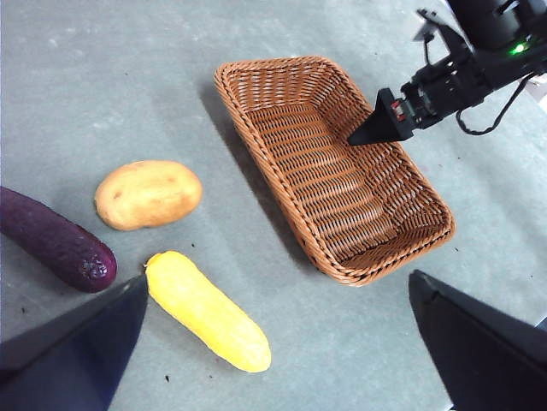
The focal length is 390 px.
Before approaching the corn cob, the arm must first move 6.0 centimeters left and 12.2 centimeters down.
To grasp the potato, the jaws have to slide left.
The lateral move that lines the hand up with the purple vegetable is 17.7 centimeters left.
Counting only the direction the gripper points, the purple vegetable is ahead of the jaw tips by 16.4 centimeters.
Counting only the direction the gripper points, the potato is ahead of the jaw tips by 21.2 centimeters.
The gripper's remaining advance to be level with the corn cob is 15.7 centimeters.
